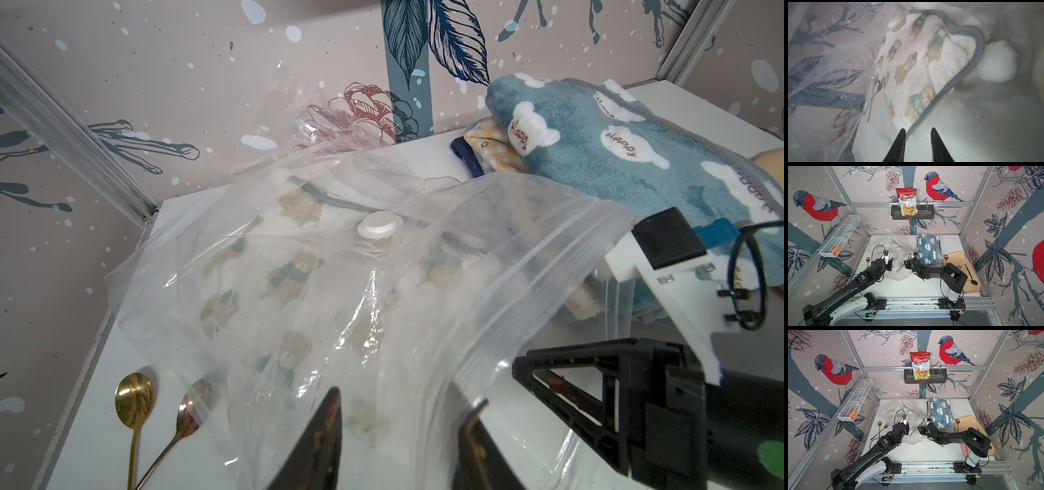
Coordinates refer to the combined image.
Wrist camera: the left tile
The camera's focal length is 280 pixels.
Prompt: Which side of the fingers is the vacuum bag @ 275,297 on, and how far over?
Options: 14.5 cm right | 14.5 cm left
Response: 14.5 cm left

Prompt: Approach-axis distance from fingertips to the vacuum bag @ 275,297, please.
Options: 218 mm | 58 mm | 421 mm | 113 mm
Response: 218 mm

